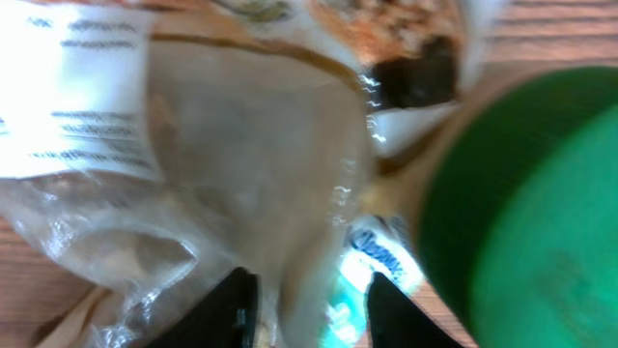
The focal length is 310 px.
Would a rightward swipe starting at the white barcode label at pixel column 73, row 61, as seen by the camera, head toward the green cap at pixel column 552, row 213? yes
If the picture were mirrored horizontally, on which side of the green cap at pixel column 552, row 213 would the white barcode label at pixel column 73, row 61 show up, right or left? right
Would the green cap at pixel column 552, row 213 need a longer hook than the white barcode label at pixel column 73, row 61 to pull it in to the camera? no
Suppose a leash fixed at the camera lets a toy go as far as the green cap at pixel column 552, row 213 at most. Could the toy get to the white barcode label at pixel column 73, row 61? no
